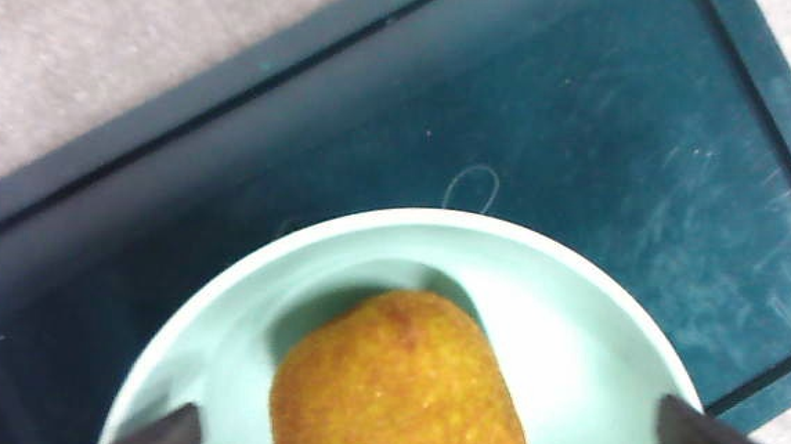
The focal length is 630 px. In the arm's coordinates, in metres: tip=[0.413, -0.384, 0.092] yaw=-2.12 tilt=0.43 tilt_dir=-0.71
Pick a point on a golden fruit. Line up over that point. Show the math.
Golden fruit: at (401, 440)
Where the gripper would land: (432, 406)
Gap right in the image ≈ -0.007 m
Gap up in the image ≈ -0.007 m
Image right, in the arm's axes = (cos(yaw), sin(yaw)) = (cos(-2.12), sin(-2.12)) = (-0.522, -0.853)
Image up, in the arm's axes = (-sin(yaw), cos(yaw)) = (0.853, -0.522)
Move = gap right * image right + gap up * image up = -0.007 * (-0.522, -0.853) + (-0.007) * (0.853, -0.522) = (-0.002, 0.010) m
Goal = tip + move = (0.413, -0.384) + (-0.002, 0.010) = (0.411, -0.374) m
Distance to move = sqrt((-0.002)^2 + 0.010^2) = 0.010 m
Lined up already (within 0.02 m)? 0.010 < 0.02, so yes
